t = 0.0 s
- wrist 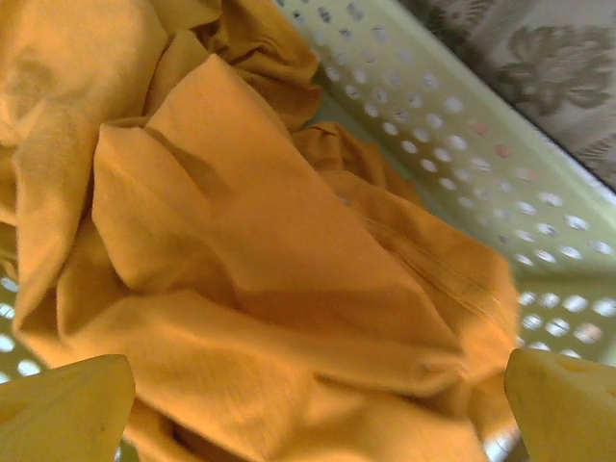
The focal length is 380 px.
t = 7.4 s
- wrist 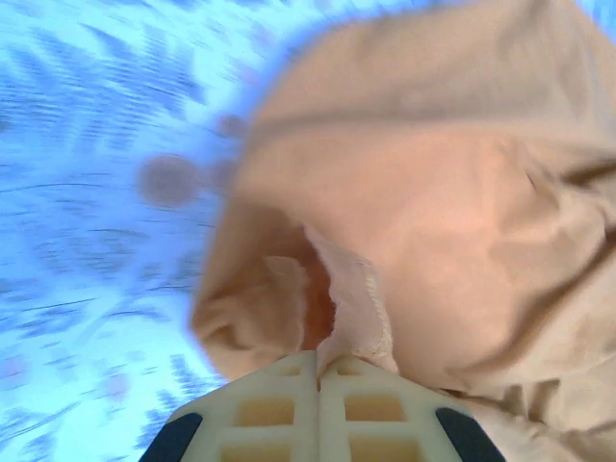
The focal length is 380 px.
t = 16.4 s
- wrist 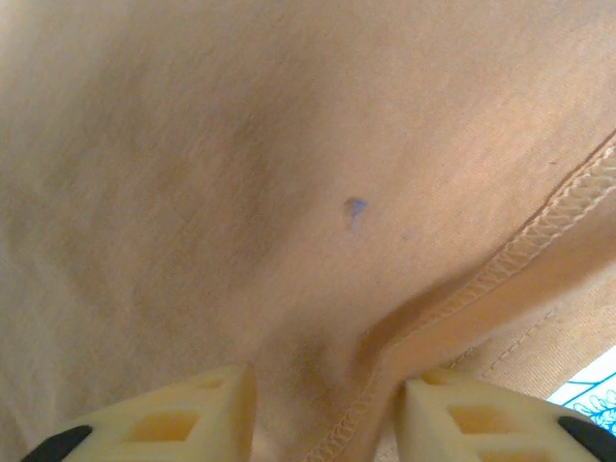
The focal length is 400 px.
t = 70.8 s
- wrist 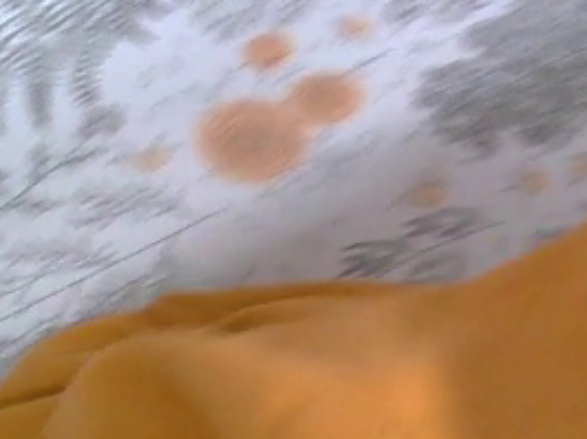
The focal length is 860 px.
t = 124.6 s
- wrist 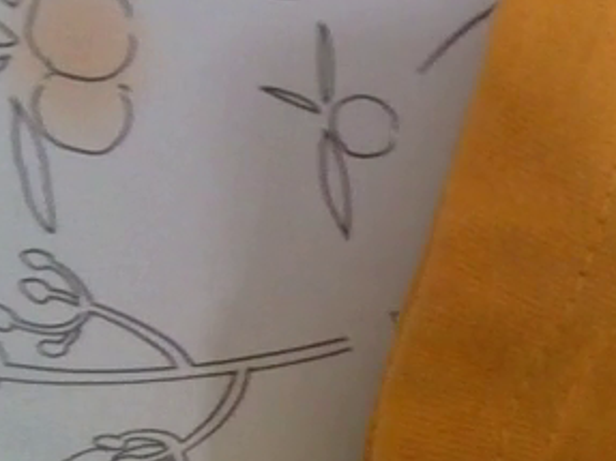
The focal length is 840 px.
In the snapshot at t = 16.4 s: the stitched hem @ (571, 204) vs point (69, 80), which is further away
point (69, 80)

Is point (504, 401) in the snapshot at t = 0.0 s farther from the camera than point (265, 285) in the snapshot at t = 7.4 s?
no

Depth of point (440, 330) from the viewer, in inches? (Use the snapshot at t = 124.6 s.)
3.3 inches

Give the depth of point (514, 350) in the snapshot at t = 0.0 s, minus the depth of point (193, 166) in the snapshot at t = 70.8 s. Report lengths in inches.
-10.8 inches

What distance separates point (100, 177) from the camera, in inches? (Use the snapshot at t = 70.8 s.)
14.2 inches

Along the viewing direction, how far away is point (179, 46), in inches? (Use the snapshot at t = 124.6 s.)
3.4 inches

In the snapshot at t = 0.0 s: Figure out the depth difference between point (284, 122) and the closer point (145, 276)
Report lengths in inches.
3.6 inches

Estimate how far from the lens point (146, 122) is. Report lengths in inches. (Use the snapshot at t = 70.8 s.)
14.9 inches

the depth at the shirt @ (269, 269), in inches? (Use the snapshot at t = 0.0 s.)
4.5 inches

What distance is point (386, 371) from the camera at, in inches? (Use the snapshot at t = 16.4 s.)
3.8 inches

